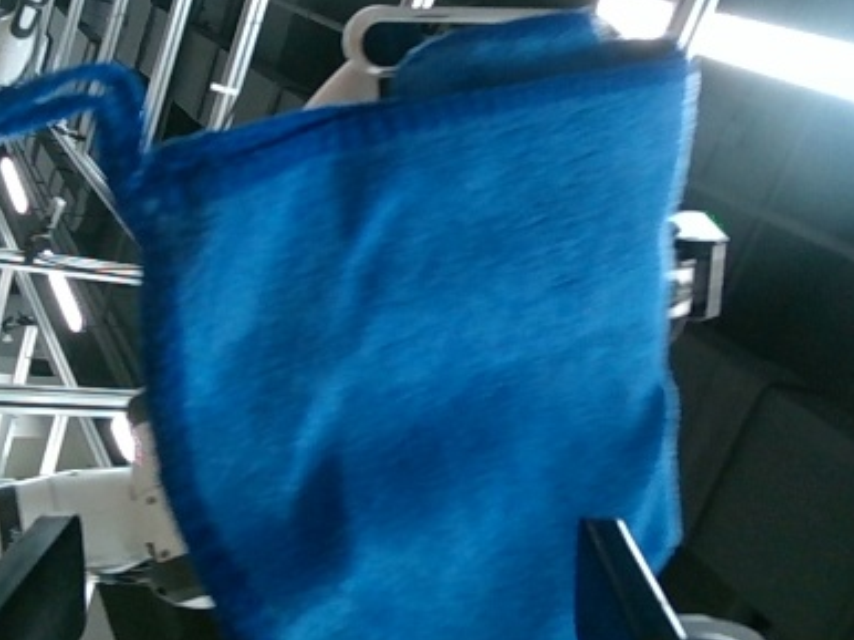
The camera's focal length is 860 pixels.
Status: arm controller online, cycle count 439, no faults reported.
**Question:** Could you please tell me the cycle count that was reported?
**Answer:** 439

**Question:** What forward advance puts the fingertips level with the towel at (421, 417)? I need it in cm.
**Answer:** around 1.0cm

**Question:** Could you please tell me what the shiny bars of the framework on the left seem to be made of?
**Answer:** Metal

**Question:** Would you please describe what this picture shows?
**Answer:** A blue cloth hangs in front of the camera, with metal framework, bright lights, white equipment and dark gripper fingers visible around it.

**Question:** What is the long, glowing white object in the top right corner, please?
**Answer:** A ceiling light

